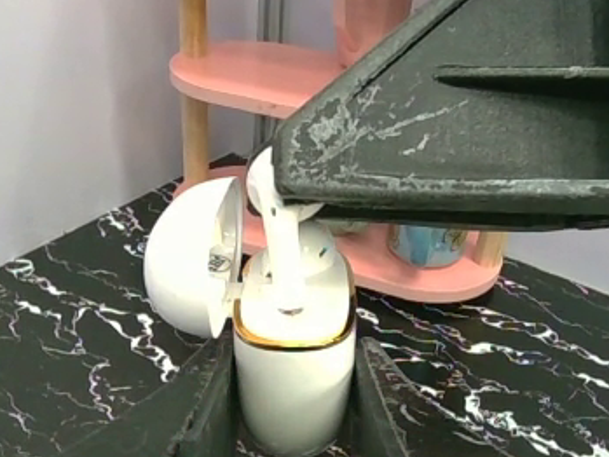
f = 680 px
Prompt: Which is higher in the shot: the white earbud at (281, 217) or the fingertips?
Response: the white earbud at (281, 217)

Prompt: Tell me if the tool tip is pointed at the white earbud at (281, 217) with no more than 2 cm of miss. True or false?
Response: false

